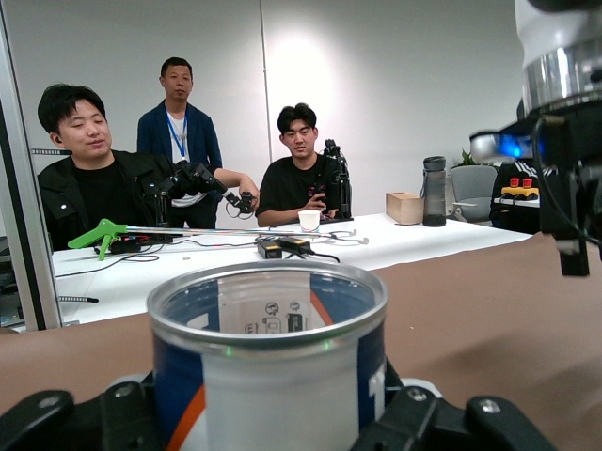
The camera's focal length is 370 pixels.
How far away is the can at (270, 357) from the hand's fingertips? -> Estimated at 82mm.
